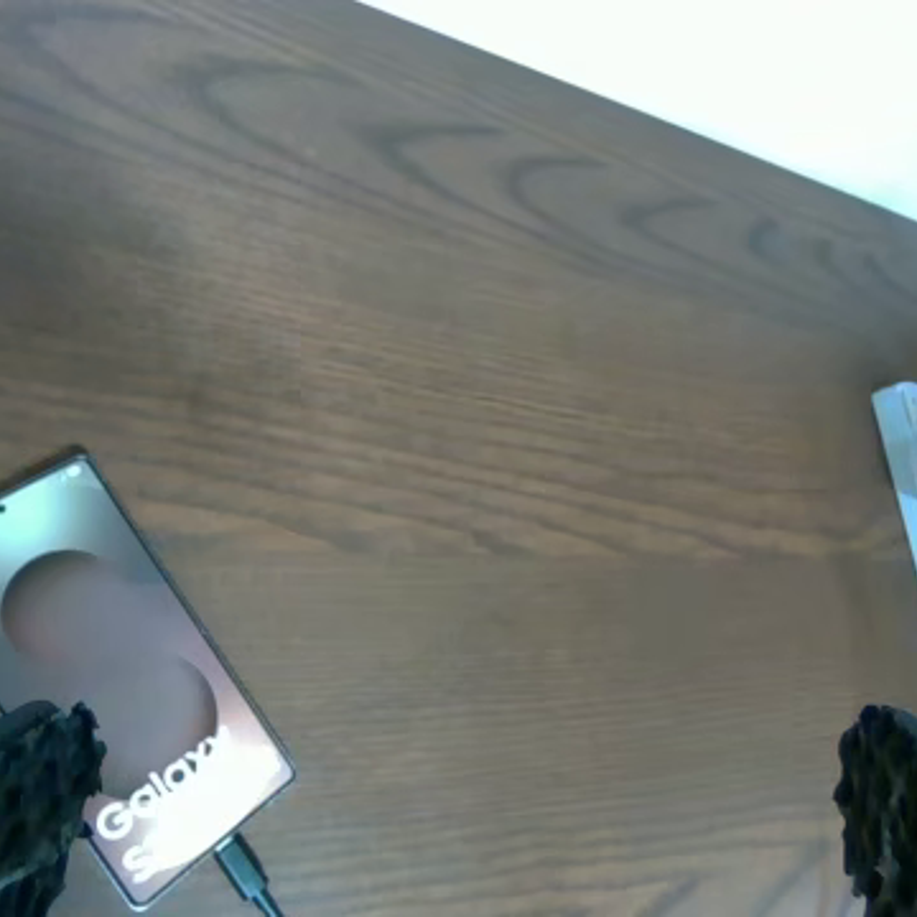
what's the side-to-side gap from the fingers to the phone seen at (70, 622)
It comes to 15.6cm to the left.

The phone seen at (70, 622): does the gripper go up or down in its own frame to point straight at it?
The gripper should go down.

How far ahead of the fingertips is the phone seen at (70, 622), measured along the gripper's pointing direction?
18.9cm forward.

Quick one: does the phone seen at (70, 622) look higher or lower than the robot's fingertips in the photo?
The phone seen at (70, 622) is higher in the photo.

